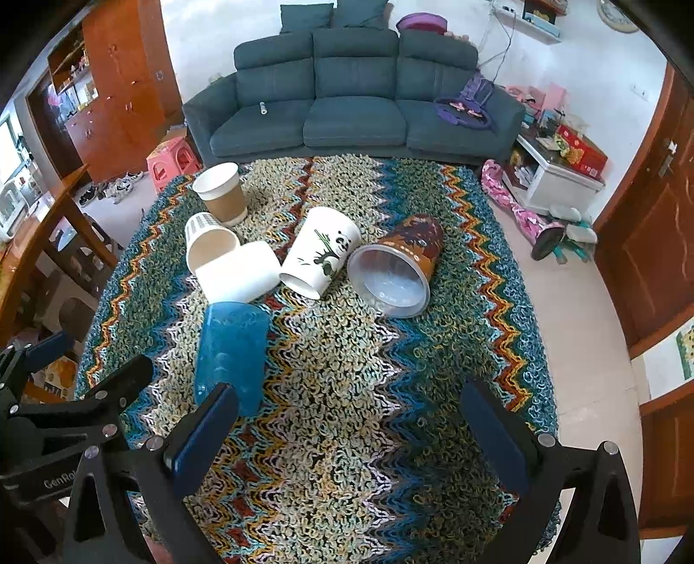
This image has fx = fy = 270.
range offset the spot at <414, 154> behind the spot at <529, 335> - 102.4 centimetres
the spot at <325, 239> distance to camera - 26.9 centimetres
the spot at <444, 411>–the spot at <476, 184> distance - 41.9 centimetres
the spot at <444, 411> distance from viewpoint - 24.0 centimetres
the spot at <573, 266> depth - 118.7 centimetres
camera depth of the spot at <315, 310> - 29.8 centimetres
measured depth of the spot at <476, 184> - 43.7 centimetres
